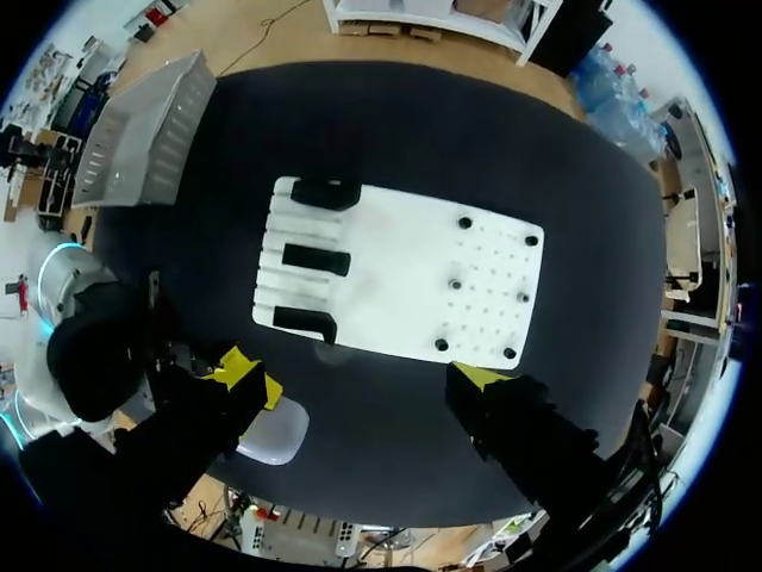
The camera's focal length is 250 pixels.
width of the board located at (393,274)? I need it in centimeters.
15.8

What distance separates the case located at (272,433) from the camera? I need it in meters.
0.099

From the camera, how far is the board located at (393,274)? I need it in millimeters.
238

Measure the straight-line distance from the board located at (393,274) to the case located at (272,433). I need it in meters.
0.175

